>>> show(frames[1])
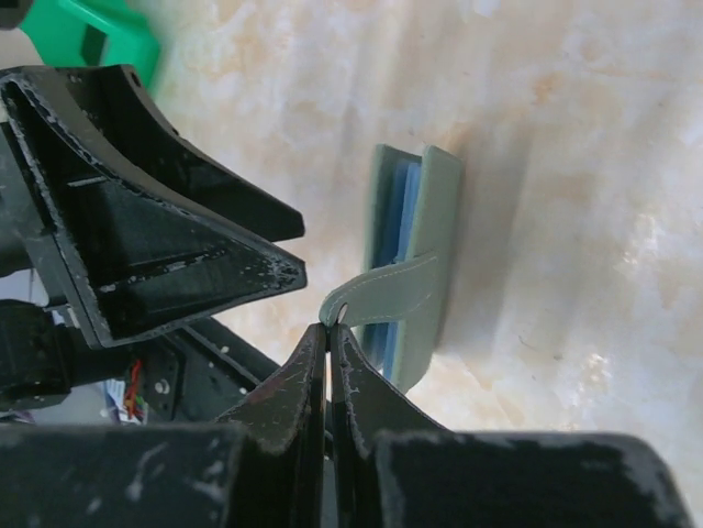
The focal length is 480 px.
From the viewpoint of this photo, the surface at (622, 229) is 20.0 cm away.
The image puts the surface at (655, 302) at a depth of 19.4 cm.
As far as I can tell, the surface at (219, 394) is 39.2 cm from the camera.
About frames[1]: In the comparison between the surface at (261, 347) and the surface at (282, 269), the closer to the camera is the surface at (282, 269).
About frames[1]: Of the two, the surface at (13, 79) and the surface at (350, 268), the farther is the surface at (350, 268).
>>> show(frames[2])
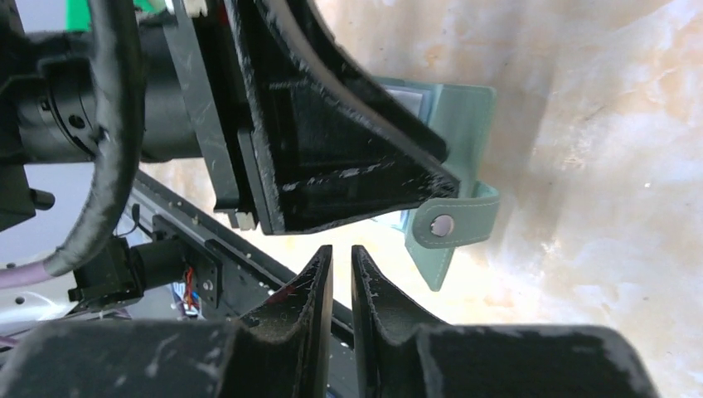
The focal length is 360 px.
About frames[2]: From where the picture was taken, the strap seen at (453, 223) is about 16.3 cm away.
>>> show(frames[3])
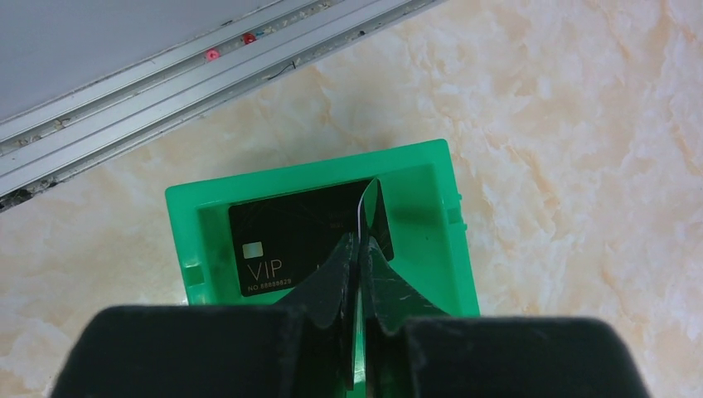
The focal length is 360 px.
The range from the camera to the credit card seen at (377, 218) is 22.5 cm.
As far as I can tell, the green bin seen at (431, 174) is 16.2 cm from the camera.
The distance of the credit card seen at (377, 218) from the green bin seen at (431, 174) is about 7.0 cm.
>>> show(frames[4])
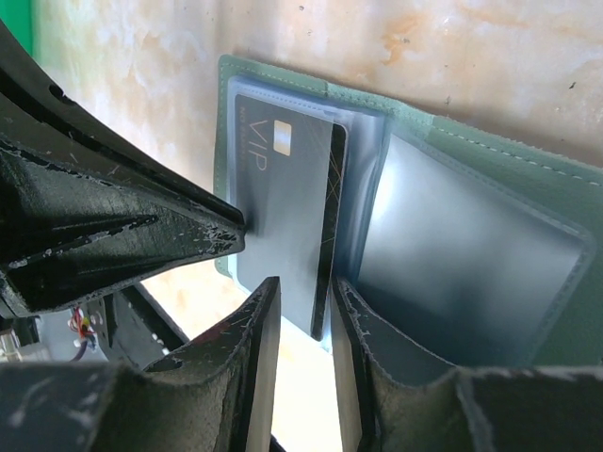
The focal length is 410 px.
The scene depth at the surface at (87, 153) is 13.3 cm.
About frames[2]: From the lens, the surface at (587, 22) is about 17.2 cm away.
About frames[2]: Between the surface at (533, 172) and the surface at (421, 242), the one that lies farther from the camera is the surface at (533, 172).
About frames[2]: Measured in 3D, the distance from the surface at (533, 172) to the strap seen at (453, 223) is 7.1 cm.
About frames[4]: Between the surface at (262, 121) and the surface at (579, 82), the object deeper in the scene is the surface at (262, 121).
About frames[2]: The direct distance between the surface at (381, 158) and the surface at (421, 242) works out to 4.3 cm.
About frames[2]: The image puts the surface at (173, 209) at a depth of 53.2 cm.
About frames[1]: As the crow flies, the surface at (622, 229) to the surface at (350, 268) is 15.0 cm.
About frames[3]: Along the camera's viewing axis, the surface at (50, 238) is 19.1 cm out.
